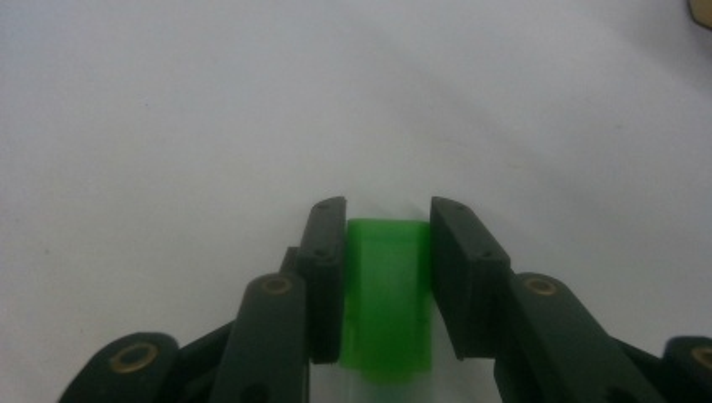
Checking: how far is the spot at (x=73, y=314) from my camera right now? approximately 4 in
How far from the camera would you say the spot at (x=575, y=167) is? approximately 5 in
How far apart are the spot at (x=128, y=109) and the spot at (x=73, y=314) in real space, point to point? approximately 3 in
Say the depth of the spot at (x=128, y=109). approximately 5 in
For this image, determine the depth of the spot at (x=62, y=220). approximately 5 in
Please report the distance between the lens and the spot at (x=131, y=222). approximately 5 in
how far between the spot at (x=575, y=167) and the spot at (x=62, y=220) approximately 7 in
